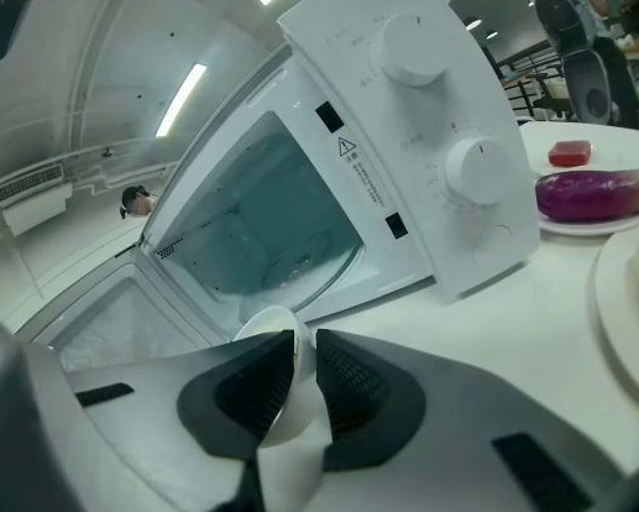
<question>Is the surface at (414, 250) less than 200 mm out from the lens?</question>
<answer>Yes</answer>
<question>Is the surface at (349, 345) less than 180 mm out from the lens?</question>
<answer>Yes</answer>
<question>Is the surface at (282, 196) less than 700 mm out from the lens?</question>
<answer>Yes</answer>
